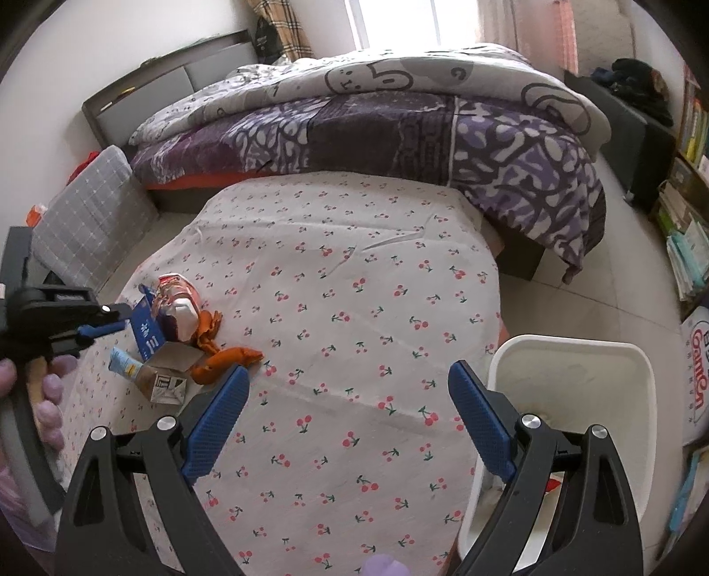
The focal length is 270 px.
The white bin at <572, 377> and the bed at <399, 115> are 0.457m apart.
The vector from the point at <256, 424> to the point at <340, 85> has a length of 0.660m.
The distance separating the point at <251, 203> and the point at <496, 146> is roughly 0.417m.
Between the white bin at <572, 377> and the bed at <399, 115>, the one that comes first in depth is the white bin.
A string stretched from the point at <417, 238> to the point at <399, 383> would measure 0.174m.
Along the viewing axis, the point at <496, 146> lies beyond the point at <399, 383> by 0.099m.
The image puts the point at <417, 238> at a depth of 0.315m.
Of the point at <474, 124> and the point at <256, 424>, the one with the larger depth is the point at <474, 124>.
